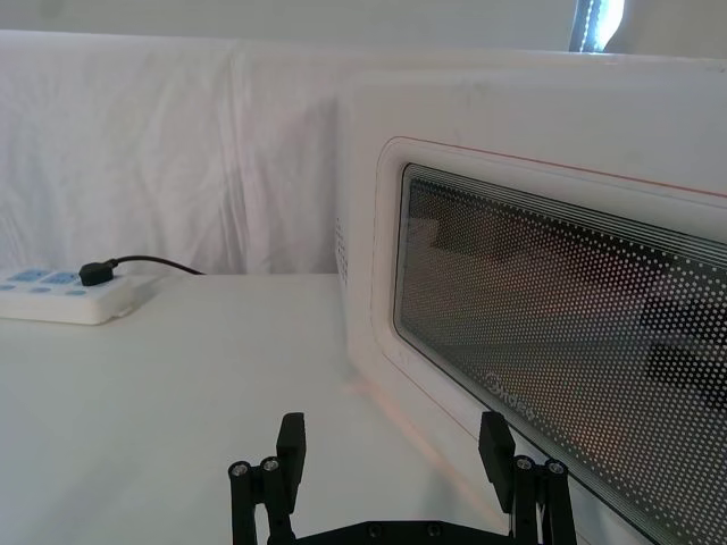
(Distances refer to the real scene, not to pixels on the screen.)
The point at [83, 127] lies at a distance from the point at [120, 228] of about 141 mm.
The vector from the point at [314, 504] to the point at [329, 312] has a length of 263 mm.
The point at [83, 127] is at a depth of 592 mm.
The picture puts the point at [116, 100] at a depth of 585 mm.
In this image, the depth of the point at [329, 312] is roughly 518 mm.
